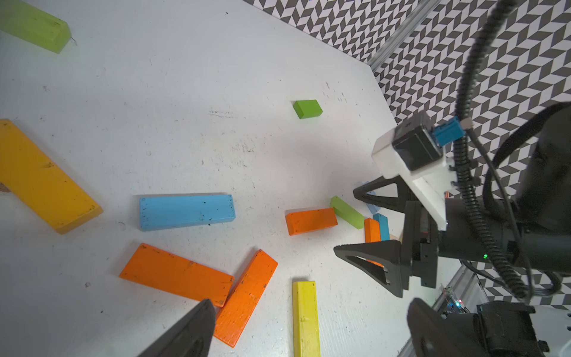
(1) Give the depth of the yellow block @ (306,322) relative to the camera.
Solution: Approx. 241 millimetres
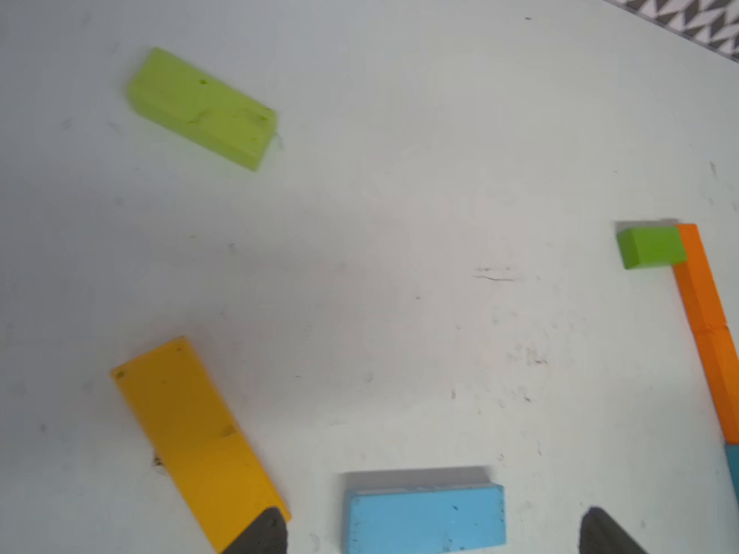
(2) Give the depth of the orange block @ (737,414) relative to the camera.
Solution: Approx. 307 millimetres
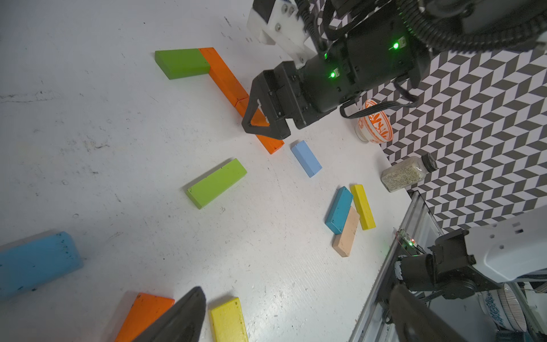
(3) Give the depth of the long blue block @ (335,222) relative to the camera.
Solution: Approx. 329 millimetres
